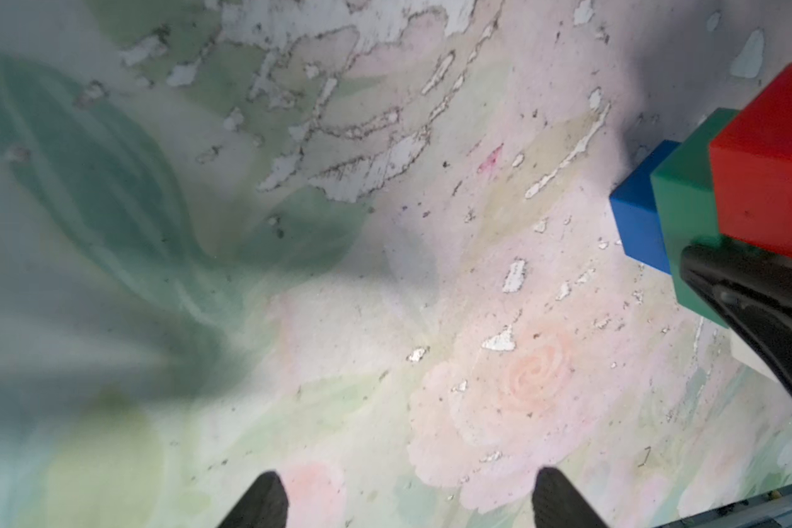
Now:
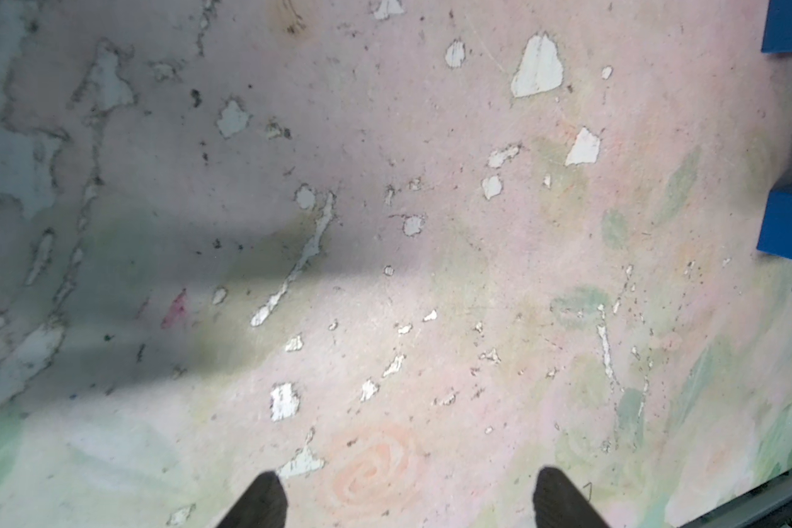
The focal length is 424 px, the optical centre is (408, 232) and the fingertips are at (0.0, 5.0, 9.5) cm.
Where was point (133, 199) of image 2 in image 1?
[507, 50]
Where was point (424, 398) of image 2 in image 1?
[590, 315]
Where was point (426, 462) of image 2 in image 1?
[569, 377]
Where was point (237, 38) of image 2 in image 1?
out of view
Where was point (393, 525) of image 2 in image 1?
[529, 429]
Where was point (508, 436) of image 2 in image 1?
[621, 377]
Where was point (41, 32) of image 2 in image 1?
out of view
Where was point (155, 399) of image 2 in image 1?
[447, 235]
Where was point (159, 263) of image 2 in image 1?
[498, 113]
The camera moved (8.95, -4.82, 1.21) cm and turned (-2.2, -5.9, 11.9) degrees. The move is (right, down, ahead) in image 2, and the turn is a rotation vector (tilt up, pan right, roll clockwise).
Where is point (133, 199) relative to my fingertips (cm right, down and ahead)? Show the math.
In image 1: (507, 50)
Lens distortion: small
Corrected for the turn = (507, 50) rotated by (2.2, 5.9, -11.9) degrees = (513, 4)
Shift in x = 513 − 133 = 380 px
Pixels from centre = 513 − 408 = 105 px
Depth = (focal length × move right − pixels from centre × move ahead) / shift = (424 × 8.95 − 105 × 1.21) / 380 = (3794.8 − 127.05) / 380 = 3667.75 / 380 = 9.7 cm
Right of the camera = (x − centre x) × depth / focal length = (133 − 408) × 9.7 / 424 = -6.3 cm
Down from the camera = (y − centre y) × depth / focal length = (199 − 232) × 9.7 / 424 = -0.8 cm
From the fingertips = (right, down, depth) − fingertips = (-6.3, -0.8, 9.7) − (0.0, 5.0, 9.5) = (-6.3, -5.8, 0.2) cm
Between the fingers? no
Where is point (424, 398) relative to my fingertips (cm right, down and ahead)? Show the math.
In image 1: (590, 315)
Lens distortion: small
Corrected for the turn = (590, 315) rotated by (2.2, 5.9, -11.9) degrees = (655, 257)
Shift in x = 655 − 424 = 231 px
Pixels from centre = 655 − 408 = 247 px
Depth = (focal length × move right − pixels from centre × move ahead) / shift = (424 × 8.95 − 247 × 1.21) / 231 = (3794.8 − 298.87) / 231 = 3495.93 / 231 = 15.1 cm
Right of the camera ≈ 0.6 cm
Down from the camera ≈ 5.5 cm
From the fingertips = (right, down, depth) − fingertips = (0.6, 5.5, 15.1) − (0.0, 5.0, 9.5) = (0.6, 0.5, 5.6) cm
Between the fingers? no
